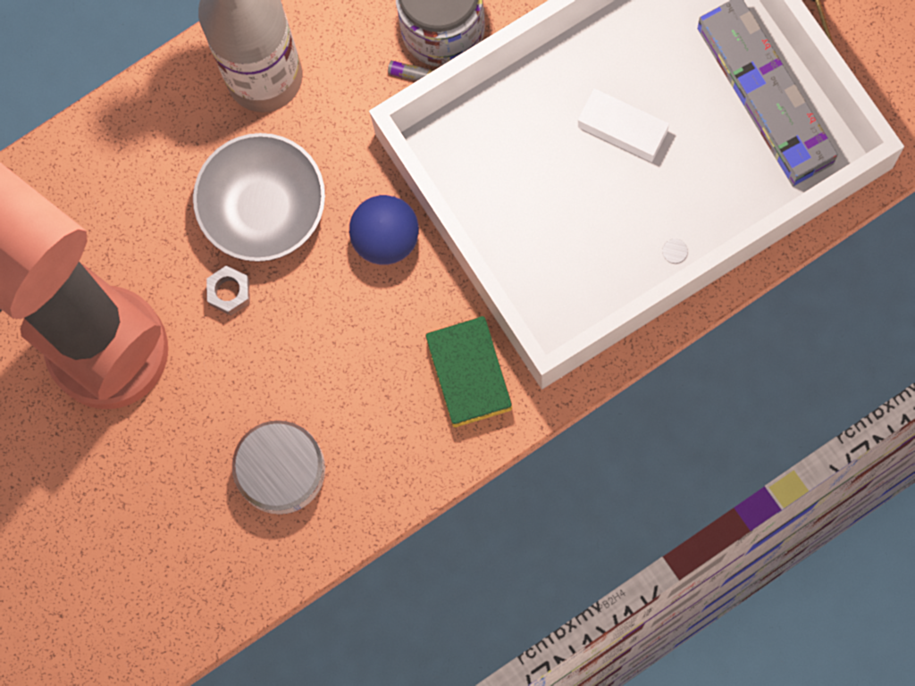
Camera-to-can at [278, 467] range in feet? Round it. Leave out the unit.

7

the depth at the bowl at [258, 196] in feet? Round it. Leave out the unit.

7

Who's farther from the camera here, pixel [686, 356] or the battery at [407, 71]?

pixel [686, 356]

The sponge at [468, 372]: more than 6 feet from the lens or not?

yes

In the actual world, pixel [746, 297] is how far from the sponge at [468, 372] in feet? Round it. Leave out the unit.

1

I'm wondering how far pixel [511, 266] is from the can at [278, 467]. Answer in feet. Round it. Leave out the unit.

1

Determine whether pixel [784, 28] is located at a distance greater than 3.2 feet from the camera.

yes

